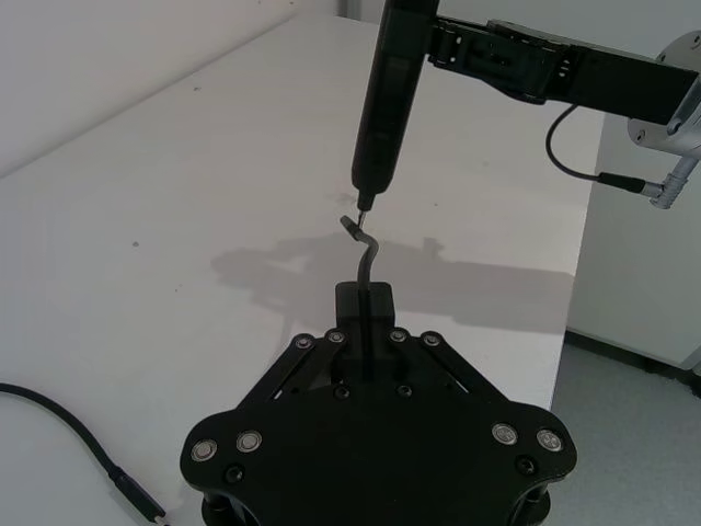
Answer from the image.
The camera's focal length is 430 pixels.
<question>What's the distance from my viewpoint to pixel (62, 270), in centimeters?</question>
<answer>32.8 centimeters</answer>
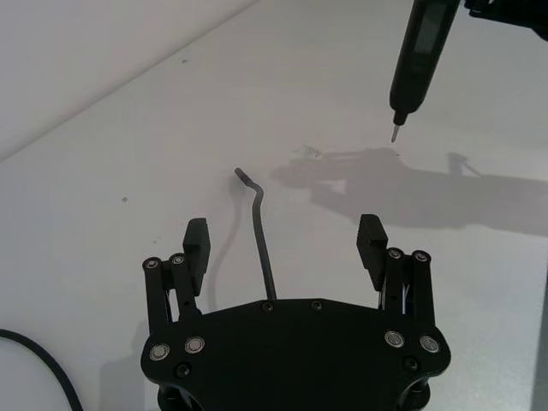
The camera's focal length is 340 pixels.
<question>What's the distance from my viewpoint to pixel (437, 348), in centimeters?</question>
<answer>9.9 centimeters</answer>
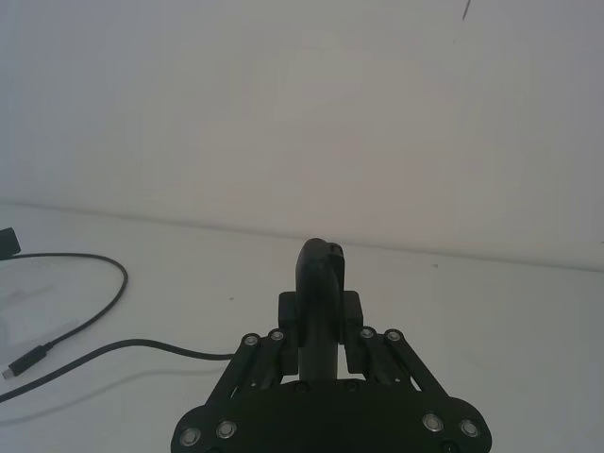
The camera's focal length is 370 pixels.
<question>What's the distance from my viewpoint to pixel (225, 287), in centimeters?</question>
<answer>40.2 centimeters</answer>
